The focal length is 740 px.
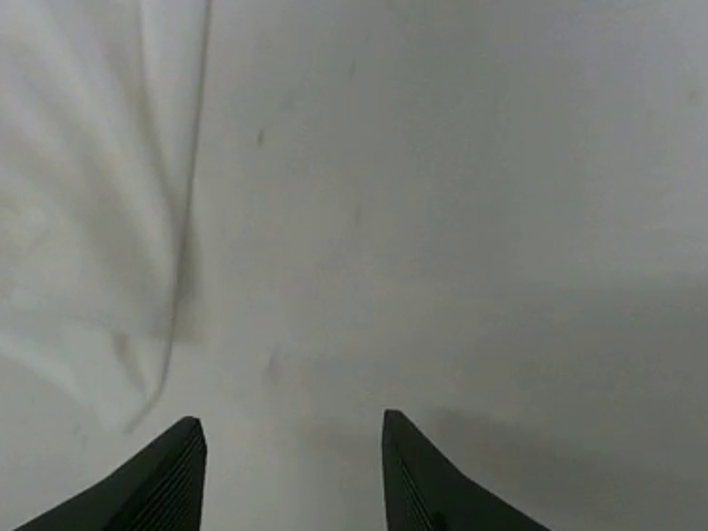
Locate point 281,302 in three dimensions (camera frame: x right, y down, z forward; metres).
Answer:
(-0.019, 0.010, 0.192)

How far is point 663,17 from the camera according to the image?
145 mm

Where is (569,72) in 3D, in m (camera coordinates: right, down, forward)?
(0.043, -0.038, 0.154)

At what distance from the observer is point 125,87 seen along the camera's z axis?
0.206 meters

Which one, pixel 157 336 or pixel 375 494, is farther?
pixel 157 336

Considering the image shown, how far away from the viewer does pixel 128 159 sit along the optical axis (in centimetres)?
20.9

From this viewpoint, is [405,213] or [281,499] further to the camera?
[281,499]

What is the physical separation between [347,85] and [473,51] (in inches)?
1.20

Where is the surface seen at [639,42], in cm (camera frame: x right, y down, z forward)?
(5.4, -4.2, 14.7)

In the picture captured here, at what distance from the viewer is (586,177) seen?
6.08 inches

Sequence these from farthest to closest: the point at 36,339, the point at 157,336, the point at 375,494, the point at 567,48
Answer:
the point at 36,339 > the point at 157,336 > the point at 375,494 > the point at 567,48

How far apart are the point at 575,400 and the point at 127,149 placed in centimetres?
13.6

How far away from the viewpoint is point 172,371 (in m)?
0.212

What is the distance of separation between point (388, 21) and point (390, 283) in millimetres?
58

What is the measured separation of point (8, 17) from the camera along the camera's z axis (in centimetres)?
22.3

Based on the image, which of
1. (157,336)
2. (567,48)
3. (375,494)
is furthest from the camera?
(157,336)

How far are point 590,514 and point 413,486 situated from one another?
0.077 m

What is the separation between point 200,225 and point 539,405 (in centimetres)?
10.0

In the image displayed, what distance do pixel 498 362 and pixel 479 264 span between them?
2.2cm

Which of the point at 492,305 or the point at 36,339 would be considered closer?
the point at 492,305

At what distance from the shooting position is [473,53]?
0.162 metres

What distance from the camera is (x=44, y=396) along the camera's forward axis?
240 mm

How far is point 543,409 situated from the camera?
0.536ft
